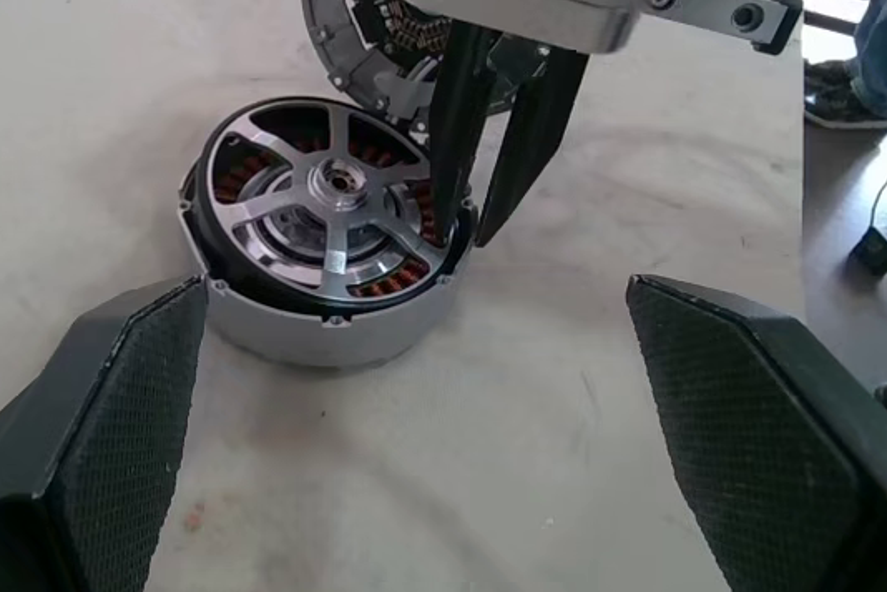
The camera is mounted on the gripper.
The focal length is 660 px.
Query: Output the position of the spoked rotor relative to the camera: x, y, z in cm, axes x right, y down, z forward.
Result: (-1.0, -1.6, 19.8)
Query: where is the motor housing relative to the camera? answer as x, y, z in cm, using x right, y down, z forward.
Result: (-1.4, 2.4, 17.9)
